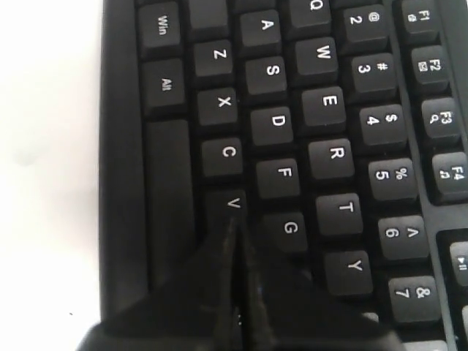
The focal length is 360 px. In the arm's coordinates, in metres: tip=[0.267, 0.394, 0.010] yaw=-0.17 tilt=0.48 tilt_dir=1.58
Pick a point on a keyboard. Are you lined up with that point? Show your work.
Keyboard: at (306, 117)
Going straight down, the gripper lands at: (238, 261)
Error right in the picture: about 0.023 m
Error up in the picture: about 0.050 m
Picture right, in the arm's axes = (cos(yaw), sin(yaw)) = (cos(-0.17), sin(-0.17)) = (0.986, -0.169)
Picture up, in the arm's axes = (-sin(yaw), cos(yaw)) = (0.169, 0.986)
Move = error right * picture right + error up * picture up = 0.023 * (0.986, -0.169) + 0.050 * (0.169, 0.986) = (0.031, 0.045) m
Target = tip + move = (0.267, 0.394) + (0.031, 0.045) = (0.298, 0.439) m
Distance to move = sqrt(0.031^2 + 0.045^2) = 0.055 m
Lined up (within 0.02 m)? 0.055 >= 0.02, so no
